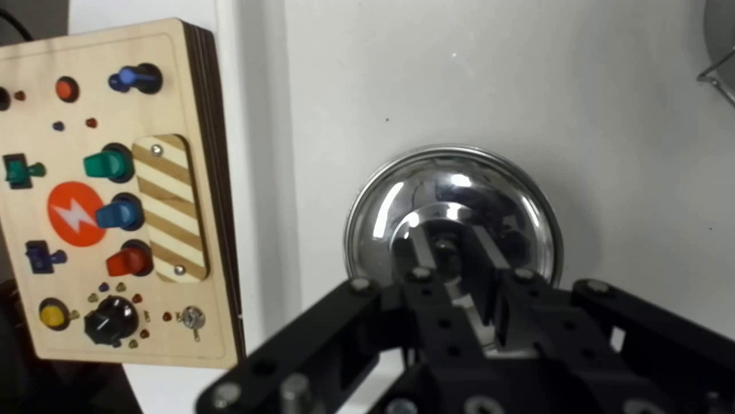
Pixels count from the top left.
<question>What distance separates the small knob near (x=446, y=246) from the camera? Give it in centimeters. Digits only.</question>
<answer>16.2</answer>
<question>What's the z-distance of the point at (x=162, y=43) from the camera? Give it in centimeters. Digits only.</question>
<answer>21.5</answer>
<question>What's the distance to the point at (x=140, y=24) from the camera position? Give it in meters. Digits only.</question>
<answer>0.215</answer>
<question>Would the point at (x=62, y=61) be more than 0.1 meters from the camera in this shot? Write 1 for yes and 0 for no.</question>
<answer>1</answer>
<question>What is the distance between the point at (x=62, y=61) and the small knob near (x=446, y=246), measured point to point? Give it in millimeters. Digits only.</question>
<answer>229</answer>
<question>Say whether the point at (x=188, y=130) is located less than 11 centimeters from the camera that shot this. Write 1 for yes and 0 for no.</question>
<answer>0</answer>
